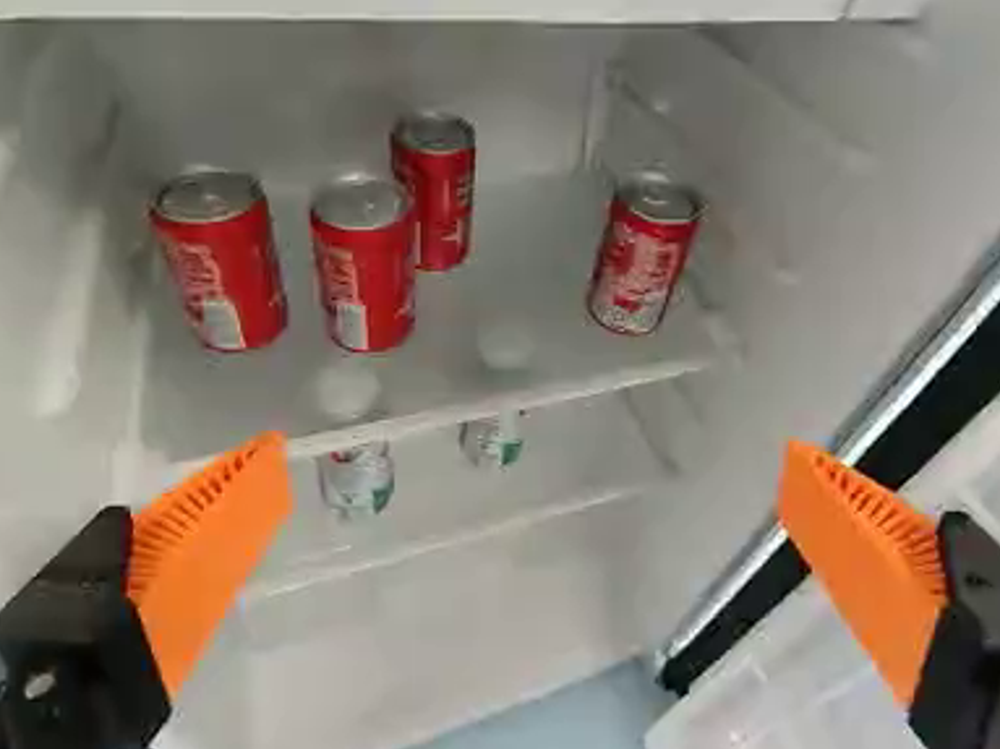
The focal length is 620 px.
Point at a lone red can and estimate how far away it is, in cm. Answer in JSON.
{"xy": [646, 254], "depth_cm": 39.1}
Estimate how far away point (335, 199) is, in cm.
34.6
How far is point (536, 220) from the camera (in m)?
0.537
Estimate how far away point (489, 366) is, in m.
0.414
